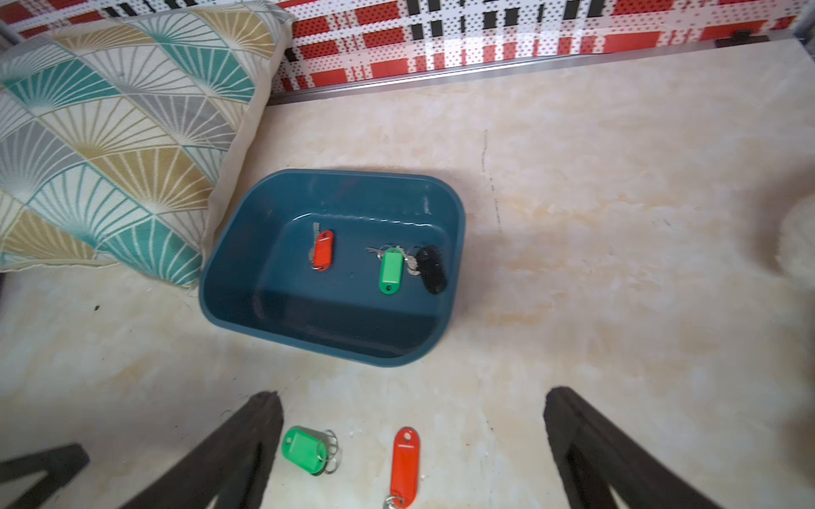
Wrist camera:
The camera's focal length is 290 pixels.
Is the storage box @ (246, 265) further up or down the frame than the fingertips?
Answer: up
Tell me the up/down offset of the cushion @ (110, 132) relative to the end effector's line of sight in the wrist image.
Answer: 6.0 cm up
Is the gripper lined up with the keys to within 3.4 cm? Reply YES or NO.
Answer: NO
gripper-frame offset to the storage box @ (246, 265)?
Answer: 18.6 cm left, 6.9 cm down, 21.4 cm forward
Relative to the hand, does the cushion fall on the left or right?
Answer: left
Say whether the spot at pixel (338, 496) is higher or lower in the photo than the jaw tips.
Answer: lower
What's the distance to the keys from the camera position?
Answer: 30.5 cm
